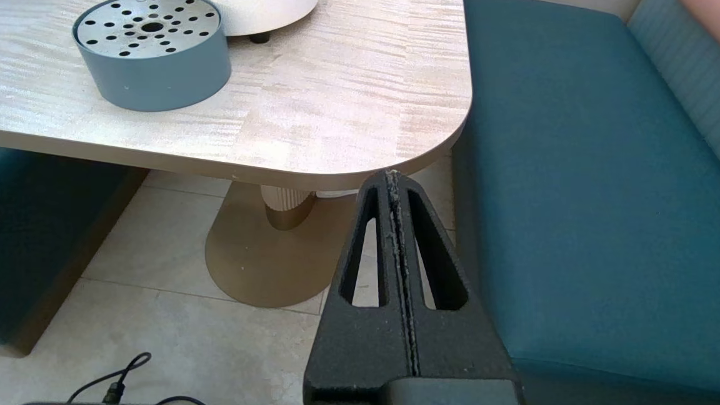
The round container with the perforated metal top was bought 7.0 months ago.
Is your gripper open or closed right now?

My gripper is closed.

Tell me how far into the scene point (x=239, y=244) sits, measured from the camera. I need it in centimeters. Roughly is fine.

About 100 cm from the camera.

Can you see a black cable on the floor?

Yes, there is a black cable on the floor.

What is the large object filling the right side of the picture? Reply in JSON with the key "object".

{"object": "teal bench seat"}

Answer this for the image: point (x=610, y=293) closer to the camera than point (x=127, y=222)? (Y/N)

Y

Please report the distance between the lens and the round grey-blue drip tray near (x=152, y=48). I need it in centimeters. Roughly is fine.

Close to 34 cm.

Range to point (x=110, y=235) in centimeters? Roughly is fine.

Maybe 103 cm.

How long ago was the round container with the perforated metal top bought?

It was bought 7.0 months ago.

